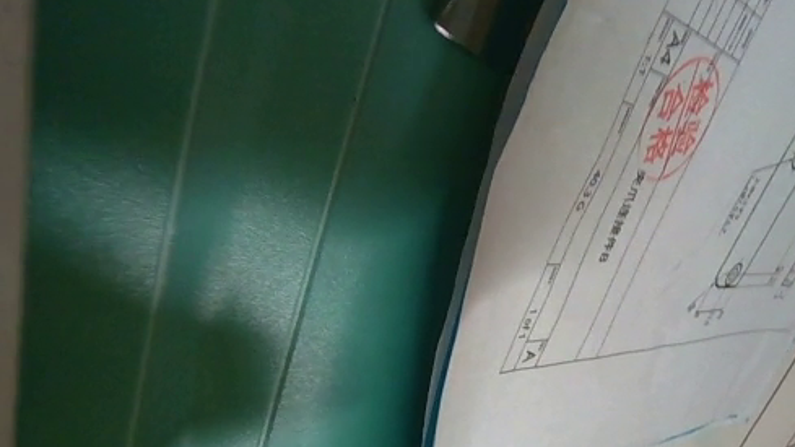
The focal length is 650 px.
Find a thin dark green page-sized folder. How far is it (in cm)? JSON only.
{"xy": [262, 132], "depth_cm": 7.6}
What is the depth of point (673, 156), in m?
0.128
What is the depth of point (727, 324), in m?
0.201
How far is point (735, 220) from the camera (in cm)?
16.3
